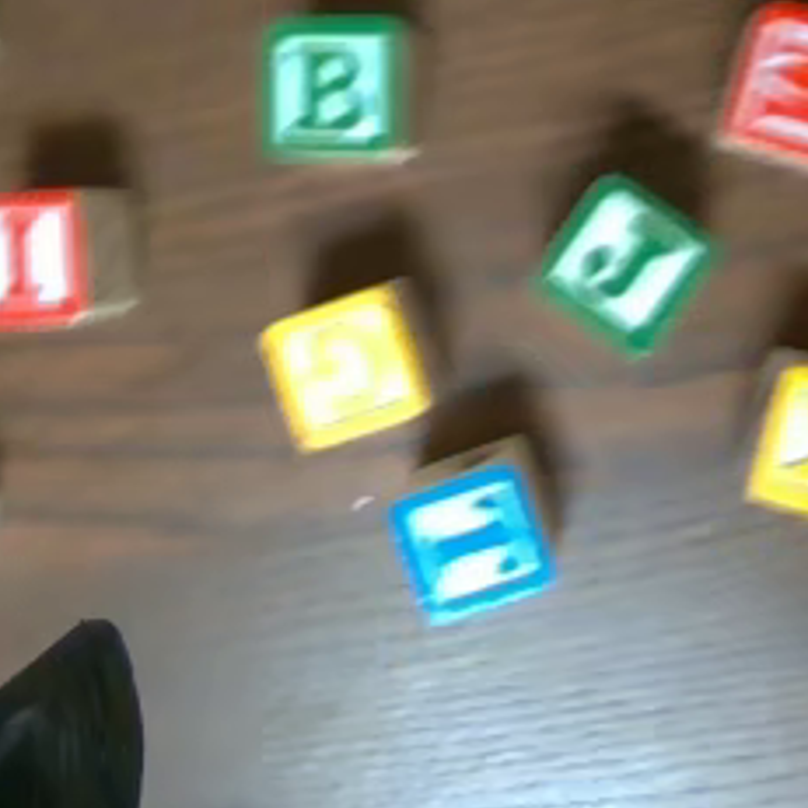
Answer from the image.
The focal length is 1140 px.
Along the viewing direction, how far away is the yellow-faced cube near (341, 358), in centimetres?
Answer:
25.8
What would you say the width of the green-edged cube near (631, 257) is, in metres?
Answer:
0.031
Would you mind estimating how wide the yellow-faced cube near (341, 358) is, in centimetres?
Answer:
3.3
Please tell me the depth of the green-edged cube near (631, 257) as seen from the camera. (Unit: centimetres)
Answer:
24.7
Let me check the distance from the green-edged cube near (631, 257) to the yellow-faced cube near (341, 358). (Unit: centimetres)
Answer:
6.9
